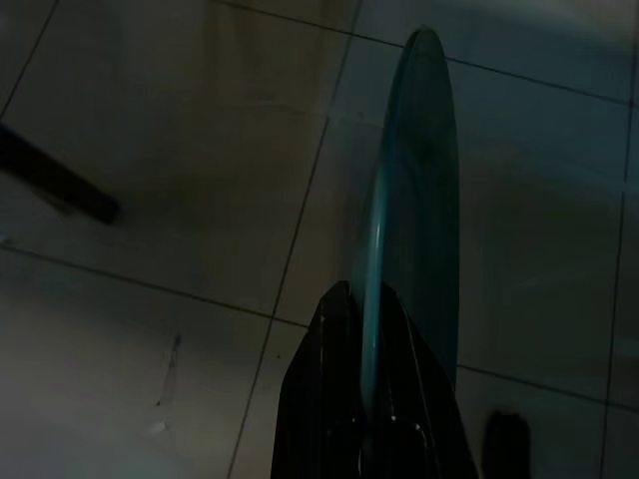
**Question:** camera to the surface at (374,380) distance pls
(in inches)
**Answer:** 2.8 in

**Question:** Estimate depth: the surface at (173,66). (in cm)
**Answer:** 79.3 cm

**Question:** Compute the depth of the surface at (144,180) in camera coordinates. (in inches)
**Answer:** 30.2 in

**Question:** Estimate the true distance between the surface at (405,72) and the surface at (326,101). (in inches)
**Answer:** 27.9 in

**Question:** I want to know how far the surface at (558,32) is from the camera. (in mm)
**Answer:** 850 mm

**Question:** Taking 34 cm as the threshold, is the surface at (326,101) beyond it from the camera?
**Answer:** Yes

